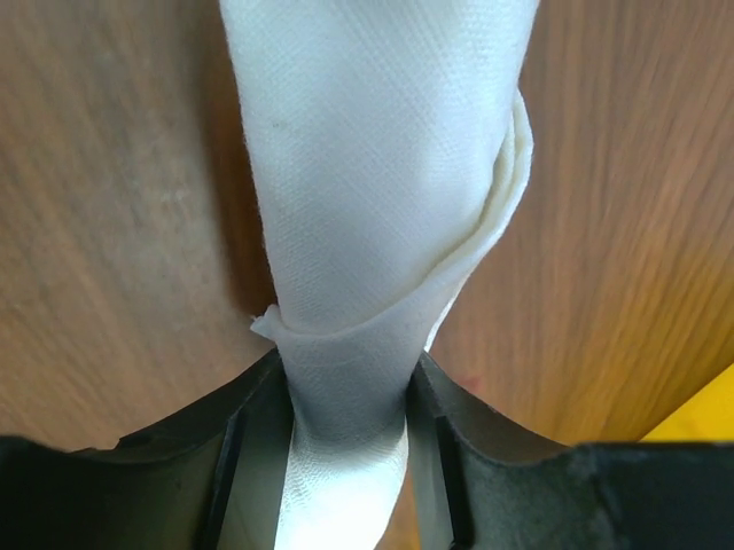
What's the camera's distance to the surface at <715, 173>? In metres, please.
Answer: About 0.13 m.
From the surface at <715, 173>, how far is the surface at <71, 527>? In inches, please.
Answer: About 7 in.
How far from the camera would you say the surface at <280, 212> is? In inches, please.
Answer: About 4 in.
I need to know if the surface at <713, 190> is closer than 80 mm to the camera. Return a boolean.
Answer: False
